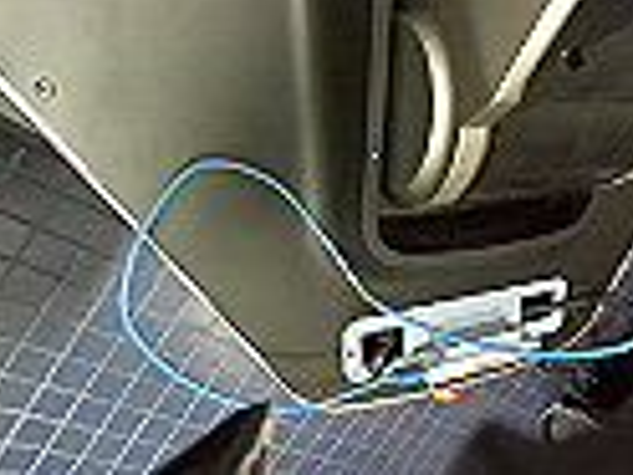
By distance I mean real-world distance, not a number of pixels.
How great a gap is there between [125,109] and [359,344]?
22.9cm

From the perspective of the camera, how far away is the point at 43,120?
249 millimetres

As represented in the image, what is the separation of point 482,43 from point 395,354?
0.241 m

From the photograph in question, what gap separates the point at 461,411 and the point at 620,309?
461 mm

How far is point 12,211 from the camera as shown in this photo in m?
0.549

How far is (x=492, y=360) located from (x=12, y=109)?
36.9cm

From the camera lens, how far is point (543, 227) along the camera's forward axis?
365 mm

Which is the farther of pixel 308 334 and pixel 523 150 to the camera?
pixel 308 334

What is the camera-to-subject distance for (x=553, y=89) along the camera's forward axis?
0.204 metres

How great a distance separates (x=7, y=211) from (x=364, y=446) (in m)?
0.730

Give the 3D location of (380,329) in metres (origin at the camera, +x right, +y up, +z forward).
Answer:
(0.051, -0.073, 0.357)

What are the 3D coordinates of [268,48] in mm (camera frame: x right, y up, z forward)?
(-29, 113, 276)

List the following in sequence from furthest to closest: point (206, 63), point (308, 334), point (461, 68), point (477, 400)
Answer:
point (477, 400)
point (308, 334)
point (206, 63)
point (461, 68)

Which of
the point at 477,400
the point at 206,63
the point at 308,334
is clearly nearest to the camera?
the point at 206,63

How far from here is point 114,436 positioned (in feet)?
2.335

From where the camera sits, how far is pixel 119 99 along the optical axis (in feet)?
0.849

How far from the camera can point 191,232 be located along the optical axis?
29.1 cm

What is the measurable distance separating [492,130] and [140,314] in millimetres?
556

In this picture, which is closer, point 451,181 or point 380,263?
point 451,181

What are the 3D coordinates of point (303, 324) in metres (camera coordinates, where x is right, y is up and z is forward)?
(-0.009, -0.064, 0.335)

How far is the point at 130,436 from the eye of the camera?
2.365 feet

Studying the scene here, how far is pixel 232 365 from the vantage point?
0.731 metres

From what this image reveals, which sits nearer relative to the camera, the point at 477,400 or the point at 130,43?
the point at 130,43
